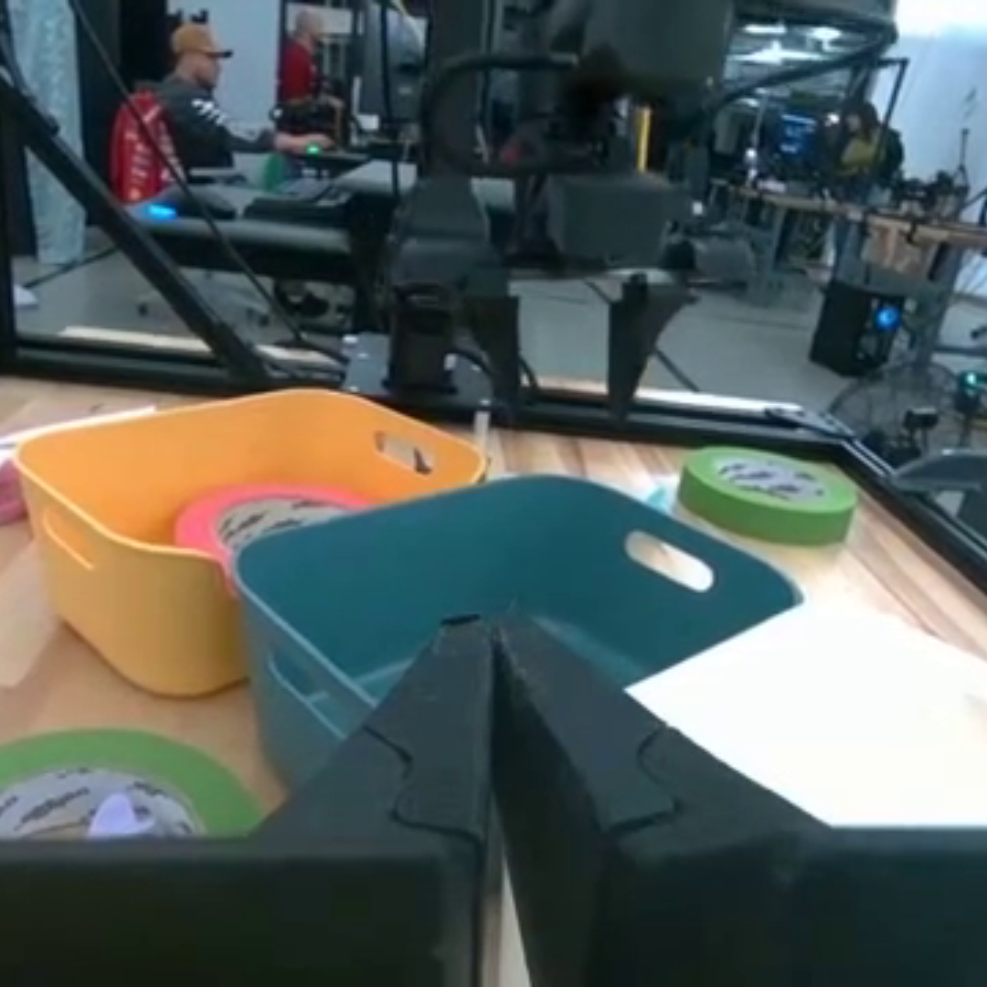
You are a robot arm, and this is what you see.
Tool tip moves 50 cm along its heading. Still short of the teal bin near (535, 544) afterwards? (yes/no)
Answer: no
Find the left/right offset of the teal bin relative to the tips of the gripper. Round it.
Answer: 5 cm right
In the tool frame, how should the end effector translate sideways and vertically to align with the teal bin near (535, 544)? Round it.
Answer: 5 cm right; 12 cm down
